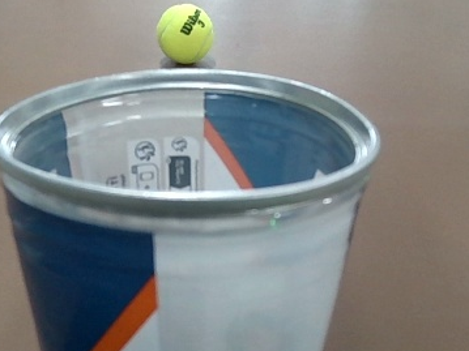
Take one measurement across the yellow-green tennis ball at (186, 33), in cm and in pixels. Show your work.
Actual size ≈ 6.5 cm
Endpoints: (157, 33), (213, 33)
Size in pixels = 213 - 157 = 56 px
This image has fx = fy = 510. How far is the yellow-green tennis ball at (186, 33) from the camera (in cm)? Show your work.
Distance from the camera = focal length × actual size / size in pixels = 510 × 6.5 / 56 = 59.2 cm
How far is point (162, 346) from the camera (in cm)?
8.7
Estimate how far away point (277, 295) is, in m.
0.087
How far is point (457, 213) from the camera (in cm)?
40.9
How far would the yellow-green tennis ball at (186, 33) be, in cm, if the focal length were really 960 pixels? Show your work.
Distance from the camera = focal length × actual size / size in pixels = 960 × 6.5 / 56 = 111.4 cm
